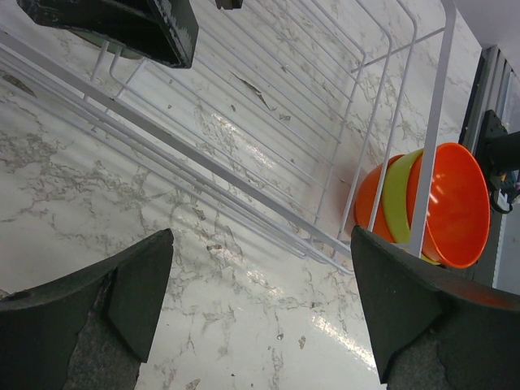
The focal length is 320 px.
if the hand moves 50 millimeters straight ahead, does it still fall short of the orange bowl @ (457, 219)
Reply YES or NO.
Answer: YES.
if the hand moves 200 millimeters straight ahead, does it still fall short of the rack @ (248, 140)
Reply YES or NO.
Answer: NO.
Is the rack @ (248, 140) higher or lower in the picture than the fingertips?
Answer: The rack @ (248, 140) is higher in the picture.
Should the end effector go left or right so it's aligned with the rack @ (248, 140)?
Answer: It's left for the rack @ (248, 140).
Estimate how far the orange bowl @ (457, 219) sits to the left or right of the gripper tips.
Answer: It comes to 20 centimeters right.
